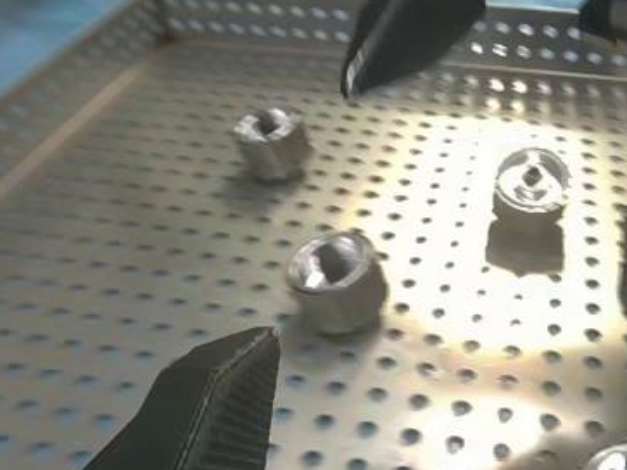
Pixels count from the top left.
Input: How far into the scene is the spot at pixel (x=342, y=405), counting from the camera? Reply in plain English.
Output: The distance from the camera to the spot at pixel (x=342, y=405) is 9.0in.
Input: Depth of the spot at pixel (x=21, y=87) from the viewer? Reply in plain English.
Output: The spot at pixel (x=21, y=87) has a depth from the camera of 14.6in.
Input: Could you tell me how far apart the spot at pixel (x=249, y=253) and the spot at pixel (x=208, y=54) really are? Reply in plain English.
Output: The real-world distance between the spot at pixel (x=249, y=253) and the spot at pixel (x=208, y=54) is approximately 8.7in.
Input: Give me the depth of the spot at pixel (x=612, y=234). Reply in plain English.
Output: The z-distance from the camera to the spot at pixel (x=612, y=234) is 11.4in.
